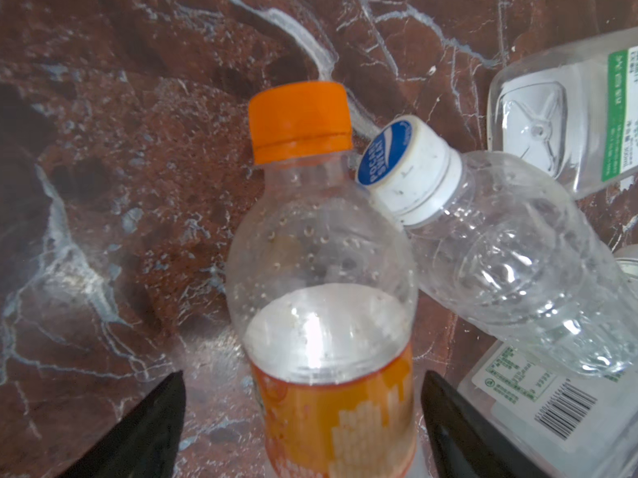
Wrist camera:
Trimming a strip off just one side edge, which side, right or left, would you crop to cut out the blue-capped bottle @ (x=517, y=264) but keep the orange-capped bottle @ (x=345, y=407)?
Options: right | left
right
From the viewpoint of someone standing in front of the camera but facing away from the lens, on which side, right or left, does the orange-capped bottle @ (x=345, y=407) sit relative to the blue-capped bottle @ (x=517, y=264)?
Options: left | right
left
